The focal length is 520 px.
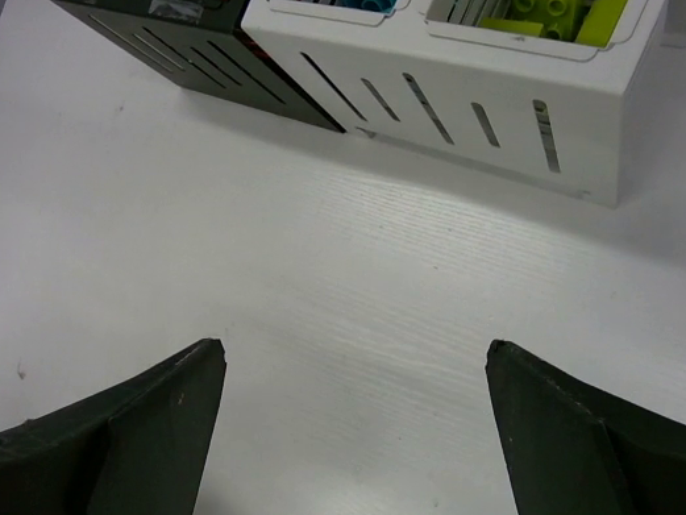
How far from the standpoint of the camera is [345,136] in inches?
15.11

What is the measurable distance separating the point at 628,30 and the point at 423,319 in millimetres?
194

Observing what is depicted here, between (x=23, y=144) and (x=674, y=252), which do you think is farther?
(x=23, y=144)

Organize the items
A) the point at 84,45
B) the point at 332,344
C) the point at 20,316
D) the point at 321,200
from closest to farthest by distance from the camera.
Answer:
1. the point at 332,344
2. the point at 321,200
3. the point at 20,316
4. the point at 84,45

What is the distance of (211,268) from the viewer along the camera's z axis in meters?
0.42

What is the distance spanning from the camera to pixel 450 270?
1.066 ft

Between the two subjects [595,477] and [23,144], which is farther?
[23,144]

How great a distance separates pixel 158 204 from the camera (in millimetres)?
459

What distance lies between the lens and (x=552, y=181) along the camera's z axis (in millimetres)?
290

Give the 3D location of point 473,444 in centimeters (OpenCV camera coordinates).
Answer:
(7.6, 10.9, 29.6)

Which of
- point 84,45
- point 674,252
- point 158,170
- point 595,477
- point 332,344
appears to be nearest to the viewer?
point 595,477

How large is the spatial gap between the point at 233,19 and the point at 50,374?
14.83 inches

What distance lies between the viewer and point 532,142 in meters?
0.25

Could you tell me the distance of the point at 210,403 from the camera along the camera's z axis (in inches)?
5.44

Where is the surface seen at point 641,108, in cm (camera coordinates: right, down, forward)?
(17.1, -8.5, 29.4)

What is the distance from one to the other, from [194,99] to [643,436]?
0.46 meters

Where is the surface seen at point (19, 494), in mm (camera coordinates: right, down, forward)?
(-39, 29, 61)

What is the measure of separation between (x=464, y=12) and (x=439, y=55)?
0.05m

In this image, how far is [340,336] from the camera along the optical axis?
1.149 feet

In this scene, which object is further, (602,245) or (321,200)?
(321,200)

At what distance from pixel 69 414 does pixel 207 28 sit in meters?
0.25

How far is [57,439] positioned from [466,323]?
265 millimetres

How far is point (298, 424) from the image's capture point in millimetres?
351
